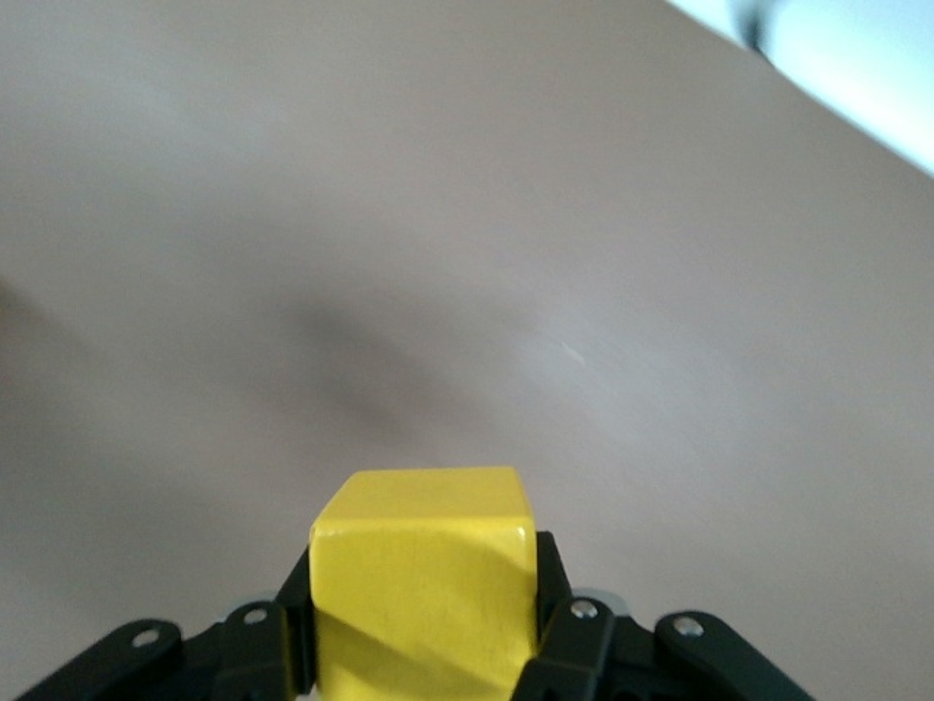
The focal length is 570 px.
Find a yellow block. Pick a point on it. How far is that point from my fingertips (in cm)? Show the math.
Where the fingertips would meet: at (433, 558), depth ≈ 16.4 cm
Yellow block: at (423, 554), depth ≈ 12.5 cm
Forward = object depth − fingertip depth = 12.5 − 16.4 = -3.9 cm
Right of the fingertips ≈ 0.0 cm
Down from the fingertips ≈ -1.5 cm
Distance = √(forward² + right² + down²) = √((-3.9)² + 0.0² + (-1.5)²) = 4.2 cm
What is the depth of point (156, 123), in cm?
35.4
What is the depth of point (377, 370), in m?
0.356
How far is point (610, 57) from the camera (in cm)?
34.2
